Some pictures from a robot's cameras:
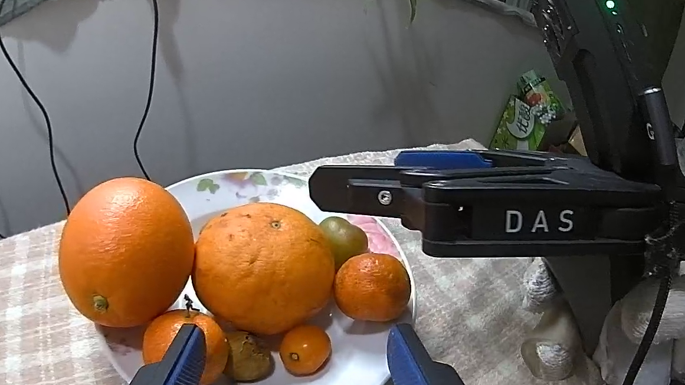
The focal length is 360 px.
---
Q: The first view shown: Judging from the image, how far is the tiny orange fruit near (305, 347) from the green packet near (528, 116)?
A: 76.6 centimetres.
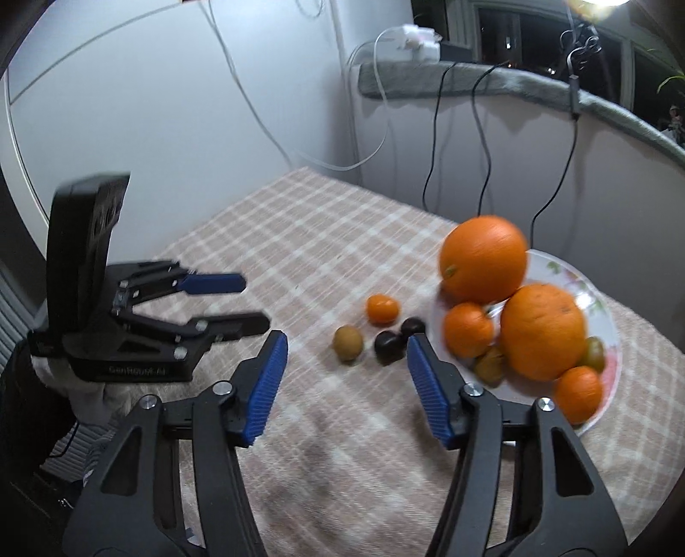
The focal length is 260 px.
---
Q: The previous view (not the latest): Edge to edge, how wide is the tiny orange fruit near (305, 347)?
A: 2.6 centimetres.
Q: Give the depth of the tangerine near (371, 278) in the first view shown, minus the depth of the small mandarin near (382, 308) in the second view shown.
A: -4.6 centimetres.
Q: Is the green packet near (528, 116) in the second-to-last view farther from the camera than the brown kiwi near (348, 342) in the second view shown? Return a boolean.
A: True
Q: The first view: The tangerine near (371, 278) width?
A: 3.8 centimetres.
